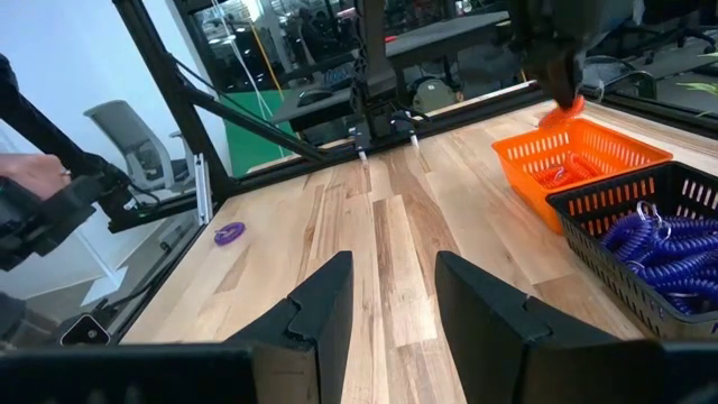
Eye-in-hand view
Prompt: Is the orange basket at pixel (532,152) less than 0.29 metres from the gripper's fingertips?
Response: No.

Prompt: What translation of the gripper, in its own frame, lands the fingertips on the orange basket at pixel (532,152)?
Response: Right: 0.19 metres; down: 0.04 metres; forward: 0.34 metres.

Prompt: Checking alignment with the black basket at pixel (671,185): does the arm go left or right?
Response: Right.

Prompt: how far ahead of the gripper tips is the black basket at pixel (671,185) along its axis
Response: 0.20 metres.

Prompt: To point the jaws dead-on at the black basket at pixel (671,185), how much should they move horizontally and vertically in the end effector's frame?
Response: Right: 0.25 metres; down: 0.04 metres.

